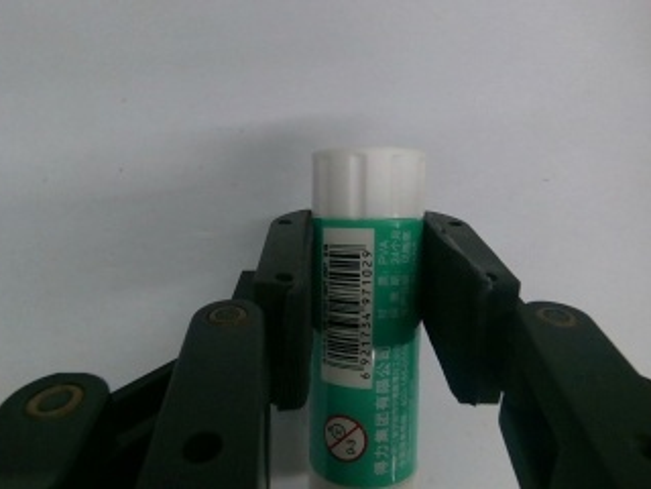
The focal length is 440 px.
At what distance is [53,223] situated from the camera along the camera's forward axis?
11.4 cm

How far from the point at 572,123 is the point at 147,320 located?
0.514ft

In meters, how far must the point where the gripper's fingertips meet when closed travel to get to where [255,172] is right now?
0.045

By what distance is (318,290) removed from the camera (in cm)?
9.0

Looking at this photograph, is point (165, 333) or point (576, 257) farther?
point (576, 257)

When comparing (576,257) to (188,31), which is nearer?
(188,31)

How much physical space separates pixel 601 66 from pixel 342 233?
0.454 ft

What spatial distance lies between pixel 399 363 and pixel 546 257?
0.097 meters

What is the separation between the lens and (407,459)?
8.6cm

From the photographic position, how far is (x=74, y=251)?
0.115m

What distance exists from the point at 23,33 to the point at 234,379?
0.109 m

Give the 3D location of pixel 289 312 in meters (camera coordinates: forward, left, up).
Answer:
(0.072, 0.006, -0.011)

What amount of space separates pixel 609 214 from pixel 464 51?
0.270 ft

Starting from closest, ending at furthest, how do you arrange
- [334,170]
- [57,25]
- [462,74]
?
1. [334,170]
2. [57,25]
3. [462,74]

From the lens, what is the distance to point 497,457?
0.497 ft

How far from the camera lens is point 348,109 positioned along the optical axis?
0.441ft

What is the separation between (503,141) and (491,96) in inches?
0.62

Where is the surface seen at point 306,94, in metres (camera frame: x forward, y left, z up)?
(0.131, 0.006, 0.044)

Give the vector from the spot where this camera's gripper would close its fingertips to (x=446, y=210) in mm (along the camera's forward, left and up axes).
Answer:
(31, -28, 19)

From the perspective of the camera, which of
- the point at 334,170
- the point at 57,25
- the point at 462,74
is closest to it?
the point at 334,170

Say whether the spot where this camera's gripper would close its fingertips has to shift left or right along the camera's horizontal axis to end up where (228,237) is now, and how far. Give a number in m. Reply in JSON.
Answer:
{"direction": "left", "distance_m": 0.040}

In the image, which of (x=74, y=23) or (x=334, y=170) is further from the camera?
(x=74, y=23)

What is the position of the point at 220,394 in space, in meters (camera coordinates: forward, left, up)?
(0.056, 0.013, -0.019)

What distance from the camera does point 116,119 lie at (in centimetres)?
11.7

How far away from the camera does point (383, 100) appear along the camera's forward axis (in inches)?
5.41

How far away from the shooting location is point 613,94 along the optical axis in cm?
16.2

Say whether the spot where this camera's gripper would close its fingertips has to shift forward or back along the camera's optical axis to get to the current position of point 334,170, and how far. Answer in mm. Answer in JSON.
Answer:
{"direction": "back", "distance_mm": 25}
